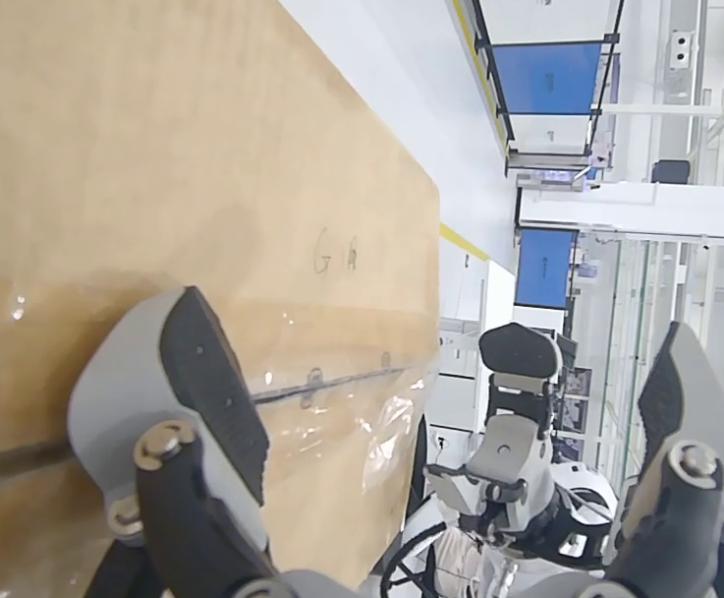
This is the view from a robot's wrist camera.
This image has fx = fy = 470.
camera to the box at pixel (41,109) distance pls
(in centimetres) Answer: 8.5 centimeters
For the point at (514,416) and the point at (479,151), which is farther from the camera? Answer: the point at (479,151)
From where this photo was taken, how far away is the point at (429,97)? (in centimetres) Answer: 285.1 centimeters
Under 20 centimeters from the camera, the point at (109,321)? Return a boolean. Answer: true
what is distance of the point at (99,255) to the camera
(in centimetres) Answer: 9.8 centimeters
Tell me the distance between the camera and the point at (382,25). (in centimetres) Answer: 210.8 centimeters
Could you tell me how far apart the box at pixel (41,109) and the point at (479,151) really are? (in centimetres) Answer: 471.7 centimeters
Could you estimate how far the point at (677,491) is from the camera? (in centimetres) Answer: 6.8 centimeters
